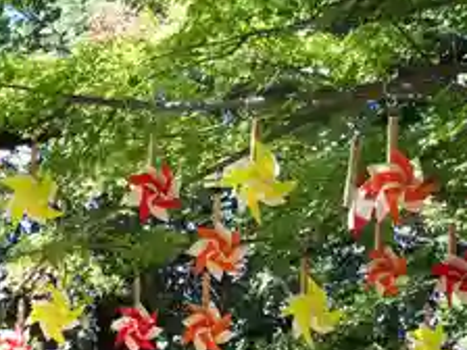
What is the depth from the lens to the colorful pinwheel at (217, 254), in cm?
242.8
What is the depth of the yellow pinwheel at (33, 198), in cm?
230.5
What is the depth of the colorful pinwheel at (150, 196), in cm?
230.5
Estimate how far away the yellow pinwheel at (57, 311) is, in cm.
273.0
